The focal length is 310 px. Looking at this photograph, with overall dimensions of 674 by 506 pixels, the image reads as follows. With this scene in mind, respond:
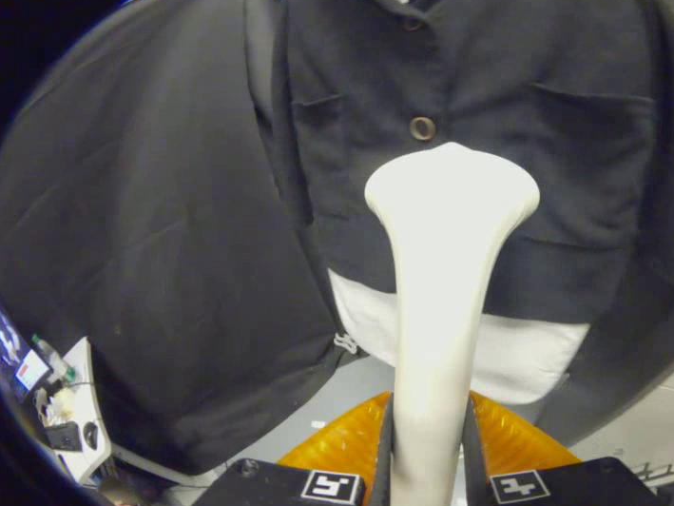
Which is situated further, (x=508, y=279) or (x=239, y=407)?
(x=239, y=407)

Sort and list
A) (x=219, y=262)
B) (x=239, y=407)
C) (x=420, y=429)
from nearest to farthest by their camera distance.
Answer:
(x=420, y=429)
(x=219, y=262)
(x=239, y=407)

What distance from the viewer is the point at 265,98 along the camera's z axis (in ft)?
2.679

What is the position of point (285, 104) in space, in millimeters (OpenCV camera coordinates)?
(-81, -212, 341)

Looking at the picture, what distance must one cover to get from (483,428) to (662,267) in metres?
0.245

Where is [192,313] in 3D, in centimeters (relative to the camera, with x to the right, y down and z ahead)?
(-54.8, 22.9, 101.0)

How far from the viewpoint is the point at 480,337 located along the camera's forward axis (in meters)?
0.284

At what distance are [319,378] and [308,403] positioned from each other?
0.555ft

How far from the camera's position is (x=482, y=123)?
0.198 m

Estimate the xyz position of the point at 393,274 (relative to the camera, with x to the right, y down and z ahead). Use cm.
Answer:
(5.6, 2.5, 30.5)

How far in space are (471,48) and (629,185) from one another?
17.5 centimetres

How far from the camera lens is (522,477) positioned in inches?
1.87

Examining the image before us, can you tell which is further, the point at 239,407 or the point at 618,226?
the point at 239,407

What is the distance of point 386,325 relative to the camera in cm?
36.2

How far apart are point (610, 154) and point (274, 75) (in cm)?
39.8

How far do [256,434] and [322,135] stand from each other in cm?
148.8

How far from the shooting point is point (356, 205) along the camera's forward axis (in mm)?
307

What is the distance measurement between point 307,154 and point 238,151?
26.78 inches

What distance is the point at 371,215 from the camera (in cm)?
29.9

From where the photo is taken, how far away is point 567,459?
2.05 inches

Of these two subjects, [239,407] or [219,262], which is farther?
[239,407]

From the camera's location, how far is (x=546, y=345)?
0.237 m

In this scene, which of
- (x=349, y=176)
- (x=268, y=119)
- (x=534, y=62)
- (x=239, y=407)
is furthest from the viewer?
(x=239, y=407)
